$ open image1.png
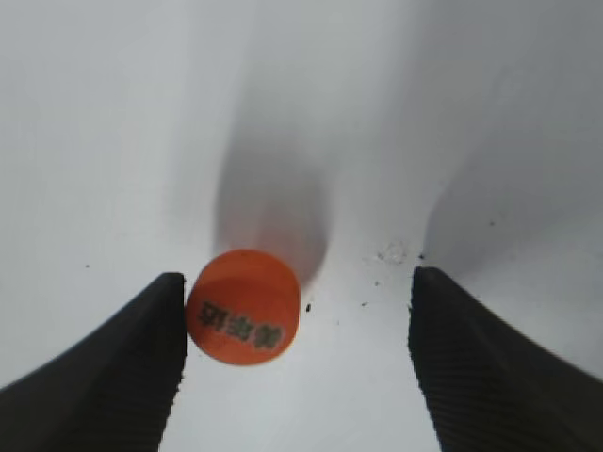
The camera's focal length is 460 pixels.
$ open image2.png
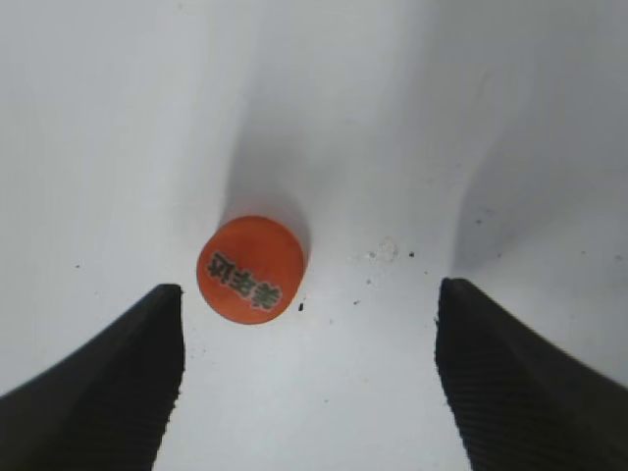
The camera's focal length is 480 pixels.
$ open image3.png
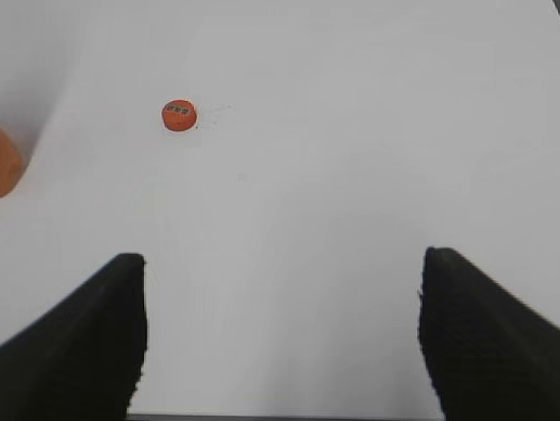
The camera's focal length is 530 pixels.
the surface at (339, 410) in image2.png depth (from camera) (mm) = 142
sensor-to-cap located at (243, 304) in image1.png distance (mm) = 100
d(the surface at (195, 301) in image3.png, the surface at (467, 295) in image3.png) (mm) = 308
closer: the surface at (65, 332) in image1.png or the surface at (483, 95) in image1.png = surface at (483, 95) in image1.png
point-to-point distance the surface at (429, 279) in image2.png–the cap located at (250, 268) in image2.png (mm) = 46
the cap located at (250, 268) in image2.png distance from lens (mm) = 121
